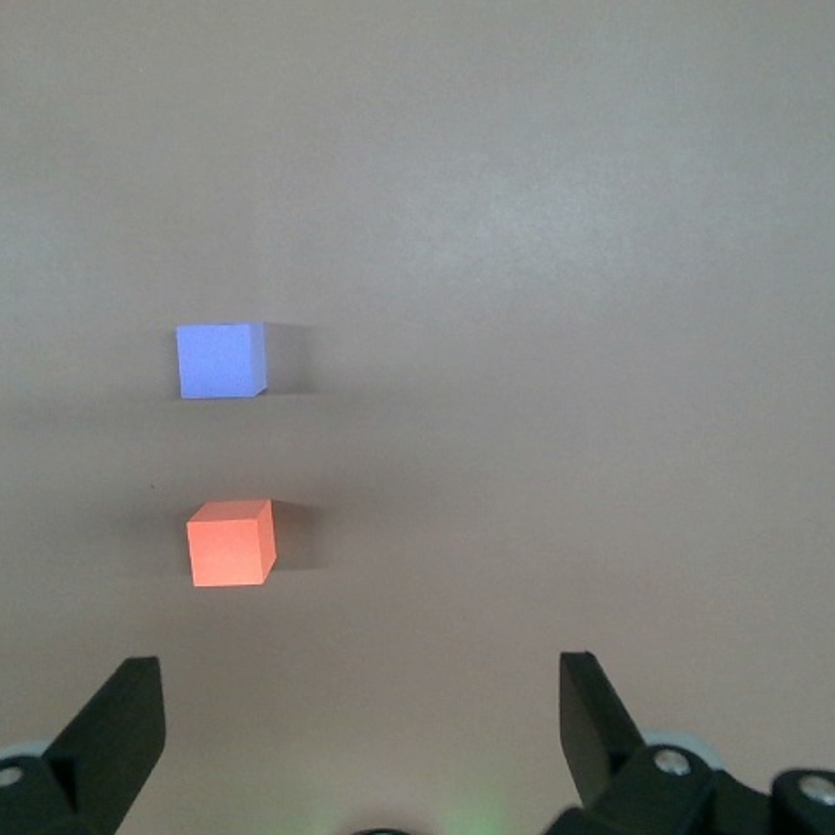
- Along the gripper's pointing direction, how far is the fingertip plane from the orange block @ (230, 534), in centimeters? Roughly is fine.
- About 41 centimeters.
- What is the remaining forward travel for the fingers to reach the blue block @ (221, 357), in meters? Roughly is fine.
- Roughly 0.40 meters ahead of the tips.
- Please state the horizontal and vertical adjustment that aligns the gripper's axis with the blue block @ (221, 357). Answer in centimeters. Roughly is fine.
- Aligning the claw with the blue block @ (221, 357) in the gripper frame takes 14 centimeters left and 7 centimeters up.
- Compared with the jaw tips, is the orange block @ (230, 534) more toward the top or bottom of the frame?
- The orange block @ (230, 534) is nearer the top of the frame than the jaw tips.
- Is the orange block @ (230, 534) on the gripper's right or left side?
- That's left.
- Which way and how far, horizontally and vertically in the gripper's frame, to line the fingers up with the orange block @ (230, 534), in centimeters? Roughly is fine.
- Move the gripper 14 centimeters left and 9 centimeters down.
